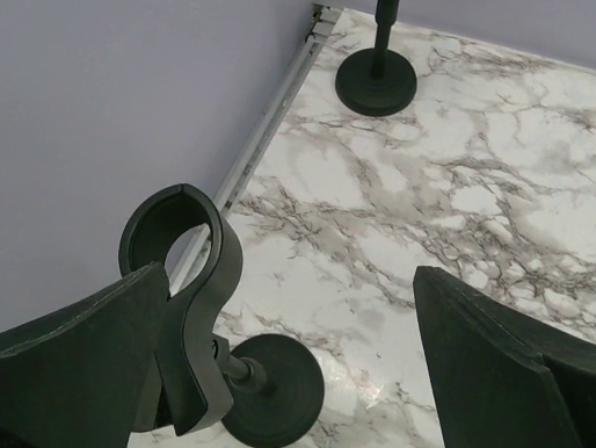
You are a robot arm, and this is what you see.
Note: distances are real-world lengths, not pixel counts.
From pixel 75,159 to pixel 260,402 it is 275 mm.
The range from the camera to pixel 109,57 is 347 mm.
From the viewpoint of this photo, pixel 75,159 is 351 mm away.
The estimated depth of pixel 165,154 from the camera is 461 mm.
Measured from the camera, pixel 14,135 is 294 mm away.
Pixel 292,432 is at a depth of 435 mm.
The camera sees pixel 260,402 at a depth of 443 mm.
